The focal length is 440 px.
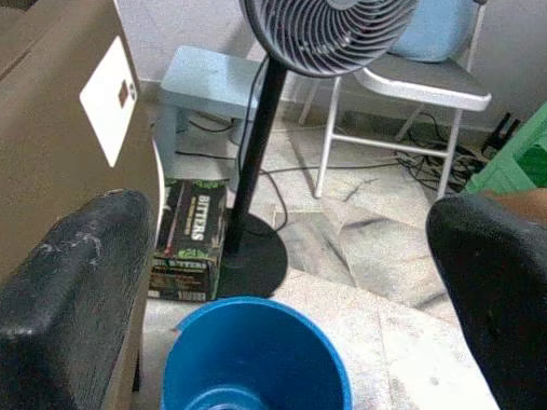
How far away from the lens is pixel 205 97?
1054mm

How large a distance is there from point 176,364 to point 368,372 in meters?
0.449

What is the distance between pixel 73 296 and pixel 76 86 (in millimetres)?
197

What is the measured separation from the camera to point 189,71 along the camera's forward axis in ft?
3.704

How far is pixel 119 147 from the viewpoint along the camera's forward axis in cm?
28.1

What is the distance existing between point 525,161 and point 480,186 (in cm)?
14.4

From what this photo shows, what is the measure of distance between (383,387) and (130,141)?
804 millimetres

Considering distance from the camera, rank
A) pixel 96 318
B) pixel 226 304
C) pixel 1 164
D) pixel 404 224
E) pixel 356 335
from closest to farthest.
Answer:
pixel 96 318, pixel 1 164, pixel 226 304, pixel 356 335, pixel 404 224

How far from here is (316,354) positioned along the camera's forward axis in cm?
70.5

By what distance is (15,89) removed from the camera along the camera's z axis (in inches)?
7.04

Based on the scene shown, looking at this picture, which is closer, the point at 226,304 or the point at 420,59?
the point at 226,304

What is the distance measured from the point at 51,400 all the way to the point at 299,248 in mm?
1077

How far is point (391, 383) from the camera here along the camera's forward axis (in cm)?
92.2

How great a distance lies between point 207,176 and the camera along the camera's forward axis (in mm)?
1246

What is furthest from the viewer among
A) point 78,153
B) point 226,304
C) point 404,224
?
point 404,224

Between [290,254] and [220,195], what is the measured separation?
0.843ft

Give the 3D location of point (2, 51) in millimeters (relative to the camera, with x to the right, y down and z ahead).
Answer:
(-131, -74, 205)

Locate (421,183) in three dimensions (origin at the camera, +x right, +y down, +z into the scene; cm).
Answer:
(49.5, -7.0, 147.8)

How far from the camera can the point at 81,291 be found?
64 mm

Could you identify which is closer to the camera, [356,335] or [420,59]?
[356,335]

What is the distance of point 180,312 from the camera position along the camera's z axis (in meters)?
0.929

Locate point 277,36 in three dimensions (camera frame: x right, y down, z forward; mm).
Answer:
(6, -229, 587)

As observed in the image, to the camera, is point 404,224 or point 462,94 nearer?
point 462,94
